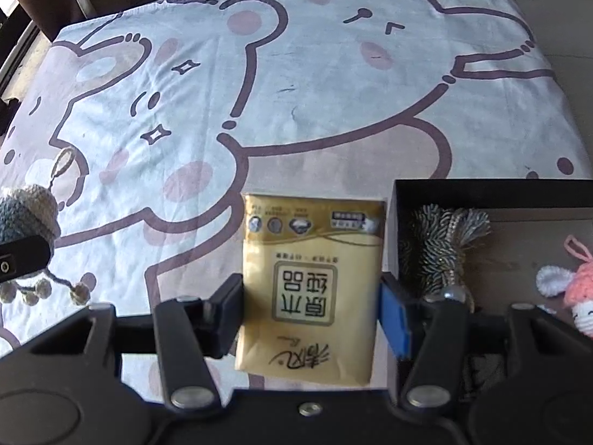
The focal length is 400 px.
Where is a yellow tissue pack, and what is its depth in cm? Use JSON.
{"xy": [310, 252], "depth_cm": 12.8}
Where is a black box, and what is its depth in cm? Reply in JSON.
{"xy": [532, 216], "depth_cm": 29.6}
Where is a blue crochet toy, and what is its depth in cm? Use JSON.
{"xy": [27, 211], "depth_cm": 17.9}
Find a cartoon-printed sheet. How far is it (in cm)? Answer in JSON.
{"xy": [340, 86], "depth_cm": 40.3}
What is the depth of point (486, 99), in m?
0.376
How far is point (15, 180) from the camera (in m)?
0.410
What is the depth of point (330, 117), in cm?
38.3
